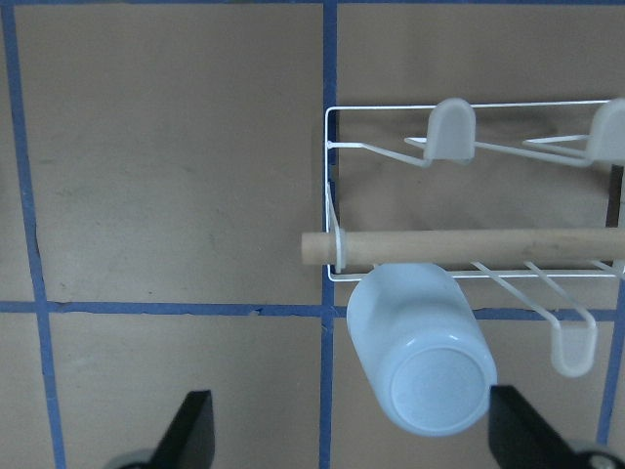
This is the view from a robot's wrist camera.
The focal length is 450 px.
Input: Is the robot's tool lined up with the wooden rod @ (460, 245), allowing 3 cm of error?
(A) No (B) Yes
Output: (A) No
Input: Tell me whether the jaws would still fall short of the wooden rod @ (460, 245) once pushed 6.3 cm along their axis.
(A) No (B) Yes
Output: (A) No
